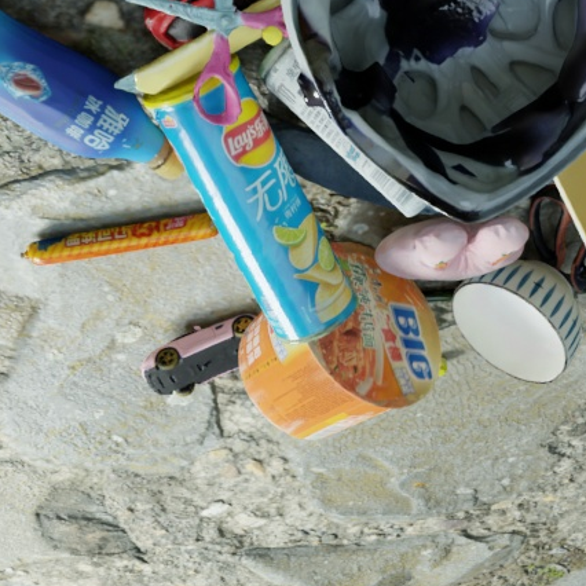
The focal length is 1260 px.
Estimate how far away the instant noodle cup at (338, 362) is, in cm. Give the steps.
Opposite edges: (272, 423), (414, 283)
Actual size across the line of sight ~ 16.8 cm
Apparent size = sqrt((414 - 272)**2 + (423 - 283)**2) = 199 px
Depth = focal length * actual size / apparent size = 1260 * 16.8 / 199 = 106.4 cm
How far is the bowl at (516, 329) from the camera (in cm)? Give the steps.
Opposite edges: (453, 317), (580, 317)
Actual size across the line of sight ~ 11.0 cm
Apparent size = 580 - 453 = 127 px
Depth = focal length * actual size / apparent size = 1260 * 11.0 / 127 = 109.1 cm
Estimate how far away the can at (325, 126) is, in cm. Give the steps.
Opposite edges: (267, 53), (411, 217)
Actual size across the line of sight ~ 15.0 cm
Apparent size = sqrt((411 - 267)**2 + (217 - 53)**2) = 218 px
Depth = focal length * actual size / apparent size = 1260 * 15.0 / 218 = 86.7 cm
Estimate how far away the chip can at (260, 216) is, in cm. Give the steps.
Opposite edges: (187, 79), (321, 336)
Actual size across the line of sight ~ 20.8 cm
Apparent size = sqrt((321 - 187)**2 + (336 - 79)**2) = 290 px
Depth = focal length * actual size / apparent size = 1260 * 20.8 / 290 = 90.4 cm
